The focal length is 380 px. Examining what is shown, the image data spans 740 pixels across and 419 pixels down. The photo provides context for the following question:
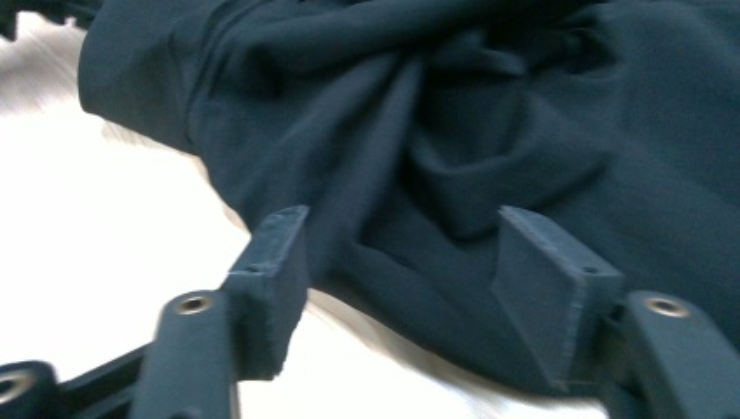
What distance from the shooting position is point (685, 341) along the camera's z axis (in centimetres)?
5.6

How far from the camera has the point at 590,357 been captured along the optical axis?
71mm

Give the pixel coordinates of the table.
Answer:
(105, 217)

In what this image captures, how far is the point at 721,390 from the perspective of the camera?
48 millimetres

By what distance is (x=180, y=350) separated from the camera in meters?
0.056

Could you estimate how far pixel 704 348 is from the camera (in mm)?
55

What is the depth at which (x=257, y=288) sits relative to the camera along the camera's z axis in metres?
0.069

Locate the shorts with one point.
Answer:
(524, 105)
